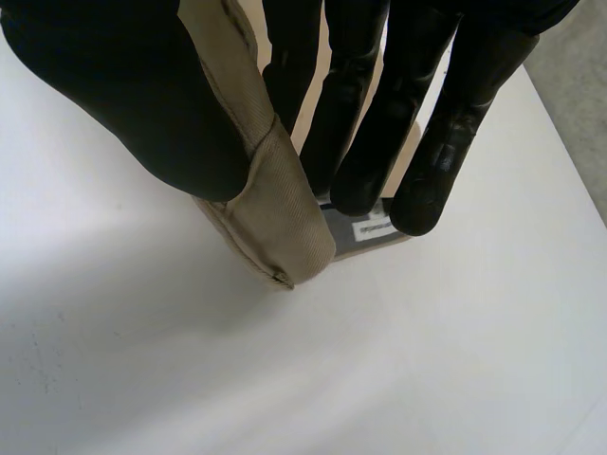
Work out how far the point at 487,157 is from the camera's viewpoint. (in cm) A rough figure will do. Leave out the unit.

54

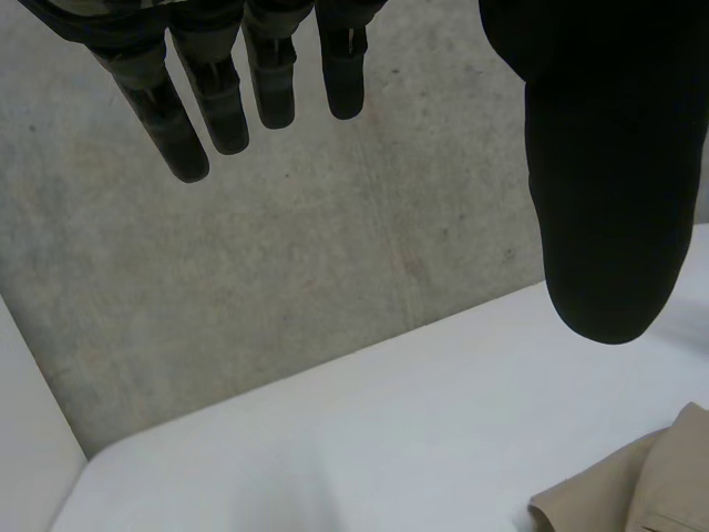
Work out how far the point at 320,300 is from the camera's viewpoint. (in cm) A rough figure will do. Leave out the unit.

77

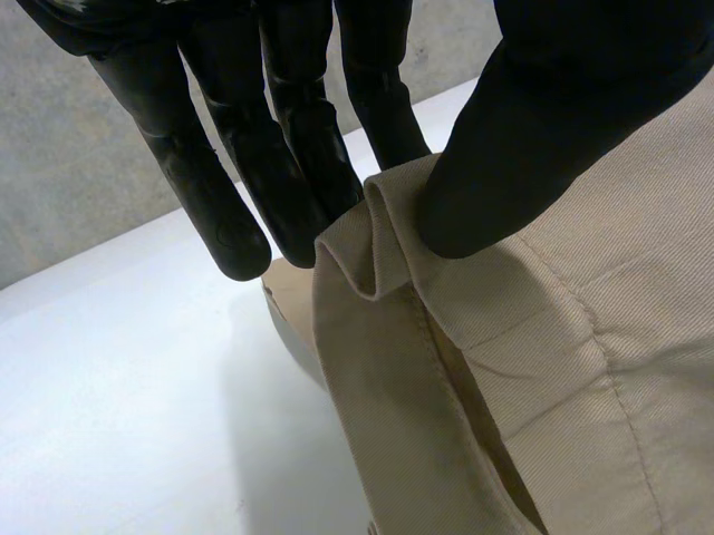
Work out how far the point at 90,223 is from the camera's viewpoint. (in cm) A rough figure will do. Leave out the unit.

65

